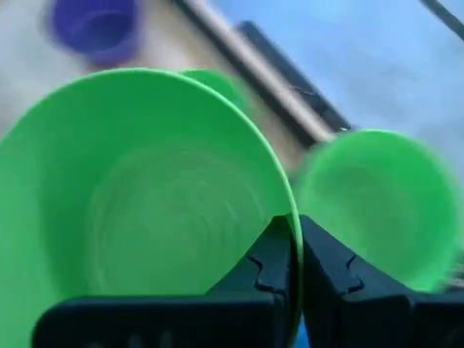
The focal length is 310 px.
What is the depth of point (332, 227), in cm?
23.9
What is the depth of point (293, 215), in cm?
8.9
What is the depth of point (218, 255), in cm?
13.4
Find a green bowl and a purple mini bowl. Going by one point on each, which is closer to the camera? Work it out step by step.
Green bowl: at (377, 193), depth ≈ 24.2 cm
Purple mini bowl: at (96, 25), depth ≈ 43.3 cm
Depths: 24.2 < 43.3
Closer to the camera: green bowl
